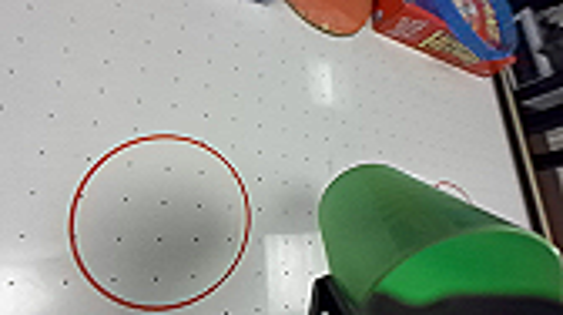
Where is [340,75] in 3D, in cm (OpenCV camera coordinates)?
(7.0, -9.8, 36.4)

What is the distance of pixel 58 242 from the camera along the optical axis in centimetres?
19.0

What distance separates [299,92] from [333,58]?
0.251 ft

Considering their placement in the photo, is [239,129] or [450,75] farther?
[450,75]

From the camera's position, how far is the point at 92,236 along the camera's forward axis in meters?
0.200

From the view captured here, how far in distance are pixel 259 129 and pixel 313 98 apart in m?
0.080

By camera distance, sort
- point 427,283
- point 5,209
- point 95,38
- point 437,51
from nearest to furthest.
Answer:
1. point 427,283
2. point 5,209
3. point 95,38
4. point 437,51

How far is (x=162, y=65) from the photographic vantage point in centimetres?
25.6

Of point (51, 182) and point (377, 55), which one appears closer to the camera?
point (51, 182)

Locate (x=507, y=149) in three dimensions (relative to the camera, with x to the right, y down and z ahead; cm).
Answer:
(38.8, -1.5, 52.2)

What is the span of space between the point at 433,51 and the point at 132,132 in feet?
1.449

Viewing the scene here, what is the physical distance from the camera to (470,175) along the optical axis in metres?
0.443

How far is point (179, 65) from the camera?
0.867 ft

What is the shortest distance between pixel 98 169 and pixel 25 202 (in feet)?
0.145

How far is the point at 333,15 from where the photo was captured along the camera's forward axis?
37.2 centimetres

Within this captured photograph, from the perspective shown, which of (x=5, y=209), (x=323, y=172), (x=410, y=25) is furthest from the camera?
(x=410, y=25)

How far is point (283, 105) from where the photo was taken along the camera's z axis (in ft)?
1.013

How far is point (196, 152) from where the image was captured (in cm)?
24.9

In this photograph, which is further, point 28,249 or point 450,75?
point 450,75

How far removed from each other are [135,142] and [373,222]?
0.622 ft

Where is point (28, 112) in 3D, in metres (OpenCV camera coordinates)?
(-0.167, -0.030, 0.201)

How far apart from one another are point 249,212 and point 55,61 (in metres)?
0.182

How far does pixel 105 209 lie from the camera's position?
0.681ft
